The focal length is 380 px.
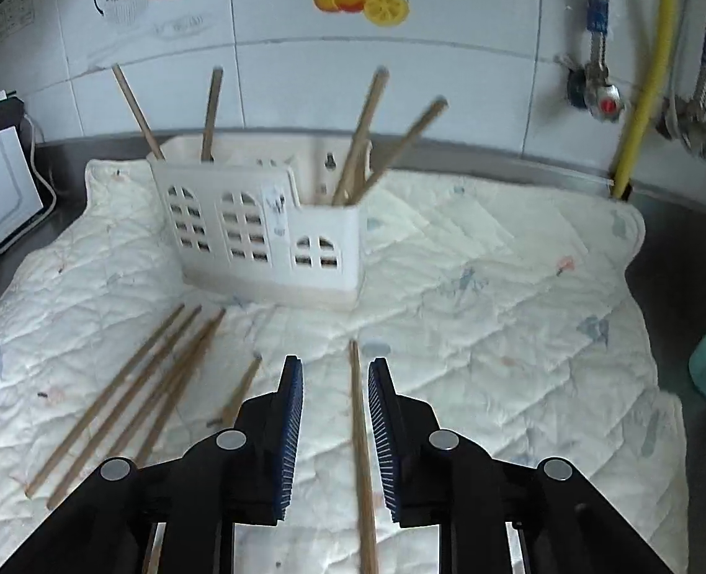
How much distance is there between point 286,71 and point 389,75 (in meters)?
0.118

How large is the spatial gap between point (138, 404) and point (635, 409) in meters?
0.419

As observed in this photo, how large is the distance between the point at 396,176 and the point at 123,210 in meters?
0.409

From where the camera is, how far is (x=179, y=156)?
334 millimetres

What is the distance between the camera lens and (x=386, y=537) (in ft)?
0.660

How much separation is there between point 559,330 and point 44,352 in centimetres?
52.0

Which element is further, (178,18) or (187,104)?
(187,104)

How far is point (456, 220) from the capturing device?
403 millimetres

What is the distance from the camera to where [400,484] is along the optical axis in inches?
2.81

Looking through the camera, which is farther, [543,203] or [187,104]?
[187,104]

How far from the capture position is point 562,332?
32.8 cm

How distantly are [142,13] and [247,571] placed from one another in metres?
0.592

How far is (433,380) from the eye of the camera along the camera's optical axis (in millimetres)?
295

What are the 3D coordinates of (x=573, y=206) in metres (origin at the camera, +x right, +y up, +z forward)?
(0.240, 0.084, 0.357)

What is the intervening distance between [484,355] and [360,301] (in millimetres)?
127

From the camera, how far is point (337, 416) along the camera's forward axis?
271mm

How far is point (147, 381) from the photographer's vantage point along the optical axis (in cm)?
28.5

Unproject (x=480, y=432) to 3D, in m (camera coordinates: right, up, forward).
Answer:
(0.095, -0.107, 0.256)

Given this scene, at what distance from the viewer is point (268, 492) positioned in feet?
0.221

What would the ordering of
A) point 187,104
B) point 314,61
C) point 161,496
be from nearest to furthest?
point 161,496 → point 314,61 → point 187,104

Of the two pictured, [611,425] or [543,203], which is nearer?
[611,425]

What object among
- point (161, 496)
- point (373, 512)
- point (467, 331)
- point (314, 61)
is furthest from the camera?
point (314, 61)

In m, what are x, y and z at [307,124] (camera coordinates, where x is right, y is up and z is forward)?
(-0.052, 0.190, 0.417)
